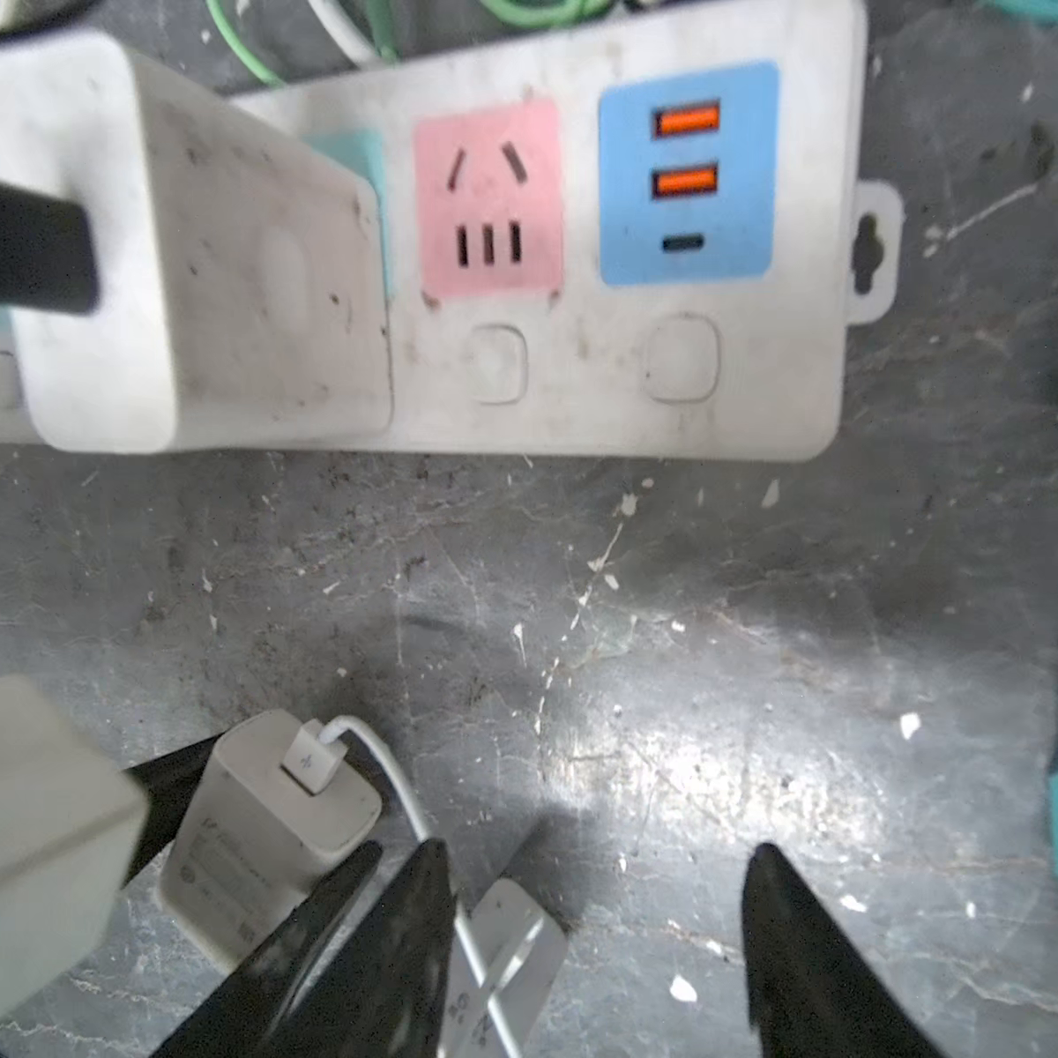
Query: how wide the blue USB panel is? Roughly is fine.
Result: 3 centimetres, roughly.
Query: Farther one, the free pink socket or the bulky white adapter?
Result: The free pink socket is further away.
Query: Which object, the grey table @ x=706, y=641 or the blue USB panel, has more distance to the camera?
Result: Looks like the grey table.
